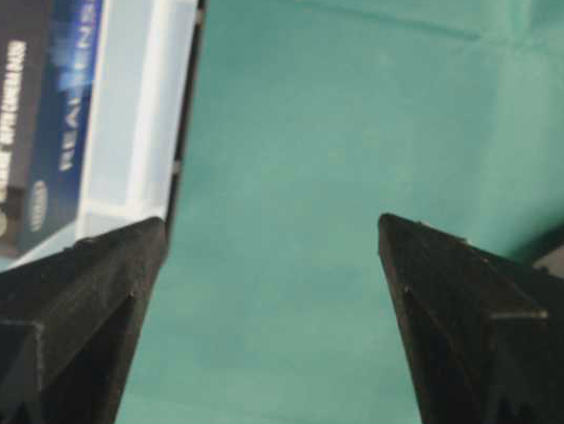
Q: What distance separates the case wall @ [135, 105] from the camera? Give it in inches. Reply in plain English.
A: It's about 8.4 inches away.
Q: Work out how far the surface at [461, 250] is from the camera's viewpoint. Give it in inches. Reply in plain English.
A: I'd say 4.9 inches.
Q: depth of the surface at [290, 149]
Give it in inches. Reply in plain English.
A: 15.0 inches.
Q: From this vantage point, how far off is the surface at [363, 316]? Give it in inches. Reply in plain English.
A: I'd estimate 15.9 inches.
